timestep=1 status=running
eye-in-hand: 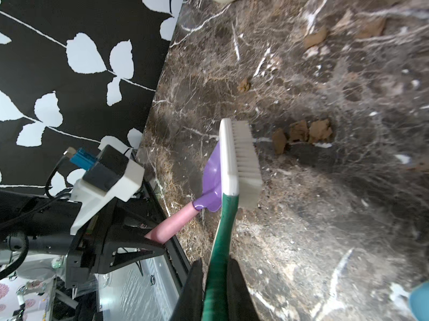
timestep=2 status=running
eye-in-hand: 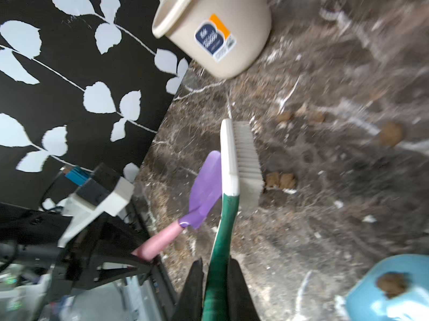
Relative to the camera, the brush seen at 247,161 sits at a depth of 14.0 centimetres.
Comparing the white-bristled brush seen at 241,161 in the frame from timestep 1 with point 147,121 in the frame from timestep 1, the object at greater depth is point 147,121 in the frame from timestep 1.
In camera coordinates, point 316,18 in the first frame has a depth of 21.0 centimetres.
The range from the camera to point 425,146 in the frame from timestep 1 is 12.9 centimetres.
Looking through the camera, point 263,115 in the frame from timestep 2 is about 32.9 centimetres away.
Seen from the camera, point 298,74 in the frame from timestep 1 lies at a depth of 21.4 centimetres.
